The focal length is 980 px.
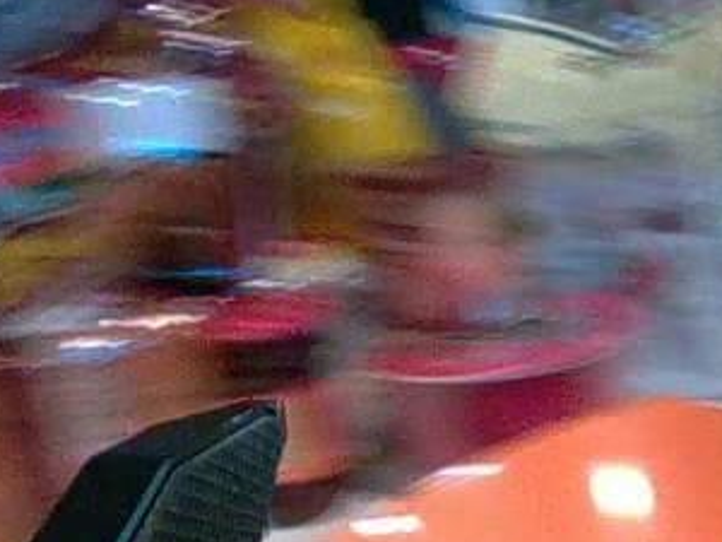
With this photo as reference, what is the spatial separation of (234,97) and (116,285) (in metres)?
0.11

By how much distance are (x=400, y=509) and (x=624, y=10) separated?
0.36 meters

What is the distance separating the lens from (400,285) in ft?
1.58

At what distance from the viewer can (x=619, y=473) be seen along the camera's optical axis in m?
0.34

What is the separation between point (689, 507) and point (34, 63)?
0.36 meters

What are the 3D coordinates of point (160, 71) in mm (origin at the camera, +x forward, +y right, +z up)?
(490, -92, 94)

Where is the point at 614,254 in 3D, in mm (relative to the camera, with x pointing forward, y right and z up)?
(515, 137, 10)

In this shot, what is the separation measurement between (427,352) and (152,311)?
0.463 ft

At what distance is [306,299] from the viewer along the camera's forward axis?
1.628ft

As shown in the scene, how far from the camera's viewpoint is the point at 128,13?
1.644ft

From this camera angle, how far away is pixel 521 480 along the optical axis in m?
0.34

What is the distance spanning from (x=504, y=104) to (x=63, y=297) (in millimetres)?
246

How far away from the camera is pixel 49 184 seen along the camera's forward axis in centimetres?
48.1

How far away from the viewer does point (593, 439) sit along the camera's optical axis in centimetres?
35.3

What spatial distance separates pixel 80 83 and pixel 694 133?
292mm

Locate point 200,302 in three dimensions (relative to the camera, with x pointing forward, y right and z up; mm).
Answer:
(498, -76, -16)

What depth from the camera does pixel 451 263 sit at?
1.467ft

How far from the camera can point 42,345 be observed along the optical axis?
48.4 cm
